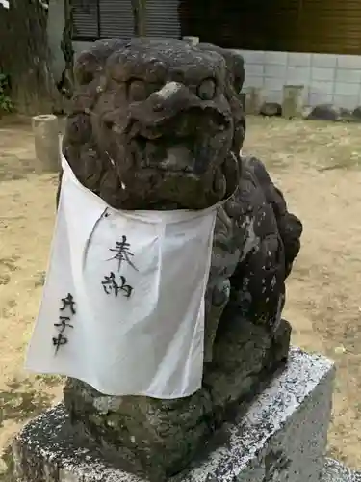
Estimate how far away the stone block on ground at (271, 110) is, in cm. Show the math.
Endpoints: (260, 108), (281, 110)
True size ≈ 23.4 cm
Size in the image = √((281 − 260)² + (110 − 108)²) = 21 px
Focal length ≈ 660 px
Depth = focal length × true size / size in the image = 660 × 23.4 / 21 = 735.4 cm
